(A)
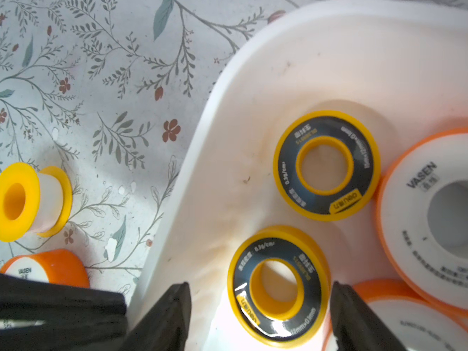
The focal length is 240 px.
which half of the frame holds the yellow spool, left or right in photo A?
Right.
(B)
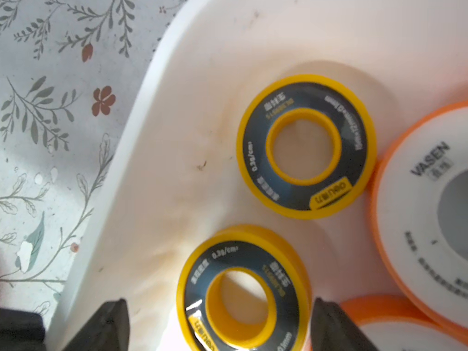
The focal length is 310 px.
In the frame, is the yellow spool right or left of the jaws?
Right.
